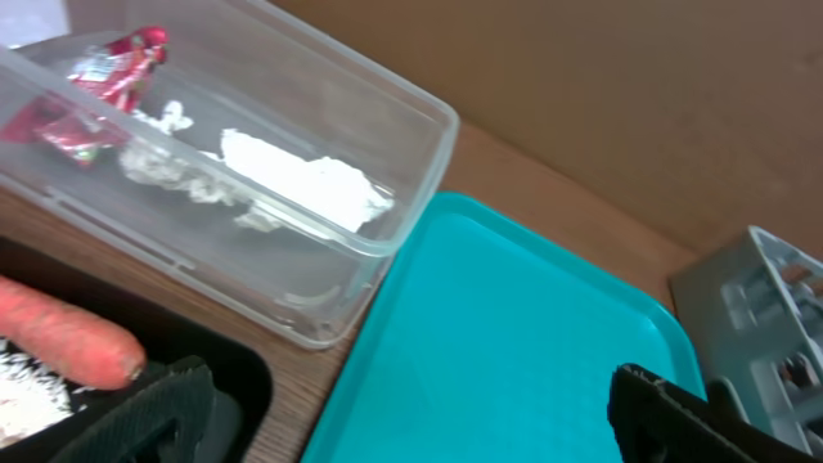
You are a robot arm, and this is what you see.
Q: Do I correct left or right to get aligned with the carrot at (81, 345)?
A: left
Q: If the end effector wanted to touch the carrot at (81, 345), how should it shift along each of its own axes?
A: left 15.4cm, then down 6.0cm, then forward 7.9cm
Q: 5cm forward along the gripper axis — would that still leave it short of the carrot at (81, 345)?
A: yep
